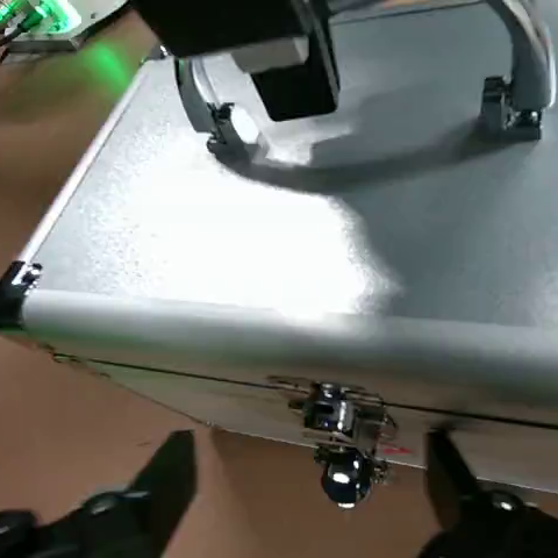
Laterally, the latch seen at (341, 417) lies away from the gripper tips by 0.9 centimetres right.
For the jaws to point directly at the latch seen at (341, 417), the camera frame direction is up.
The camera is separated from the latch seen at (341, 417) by 12.8 centimetres.
